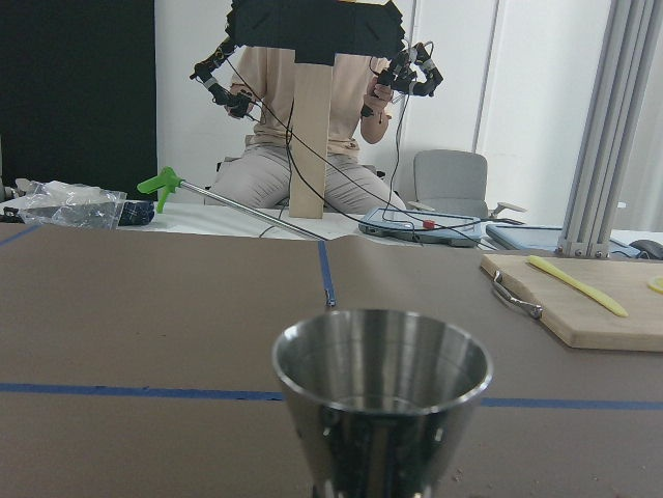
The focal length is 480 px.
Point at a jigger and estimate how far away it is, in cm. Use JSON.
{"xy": [392, 417], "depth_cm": 17.0}
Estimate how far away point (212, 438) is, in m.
0.285
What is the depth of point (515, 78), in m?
2.559
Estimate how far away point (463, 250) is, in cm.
72.8
